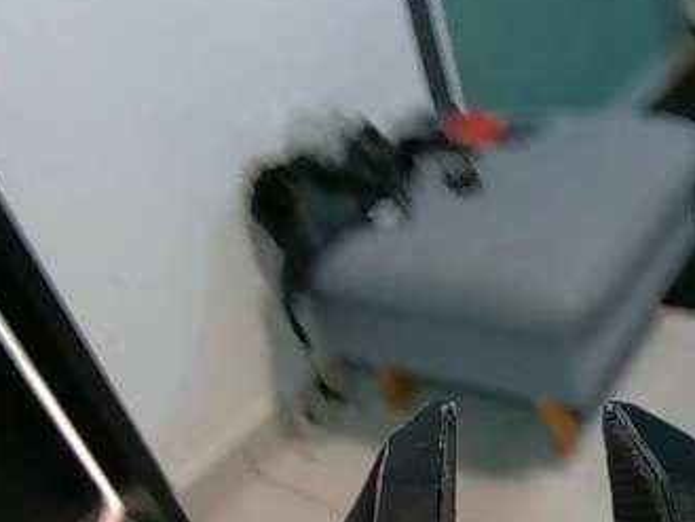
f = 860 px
What depth does the camera see point <70, 286> at? -> about 1.15 meters
Is point <396, 463> more distant from the camera than 0.2 meters? -> no
Please report the distance between the lens and point <45, 400>. -> about 1.31 meters
Depth estimate for point <91, 480>, please. -> about 1.38 meters
What's the z-distance of point <167, 461> from the camera? -> about 1.27 meters
Camera distance of point <129, 463>? -> about 1.24 meters
How far is point <43, 296> from me, looking through this camera? -> about 1.12 meters
